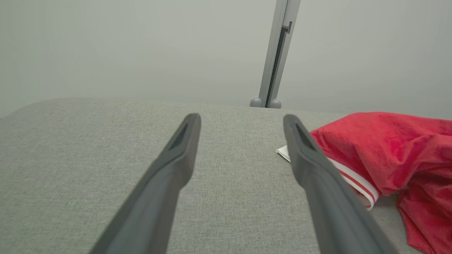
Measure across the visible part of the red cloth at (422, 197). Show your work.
True span ~ 13.2 cm
Edge pixels: (419, 249), (428, 118)
Span in pixels = sqrt((428 - 419)**2 + (249 - 118)**2) = 131 px
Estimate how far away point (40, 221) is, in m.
0.191
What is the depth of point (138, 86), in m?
0.724
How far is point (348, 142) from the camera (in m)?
0.234
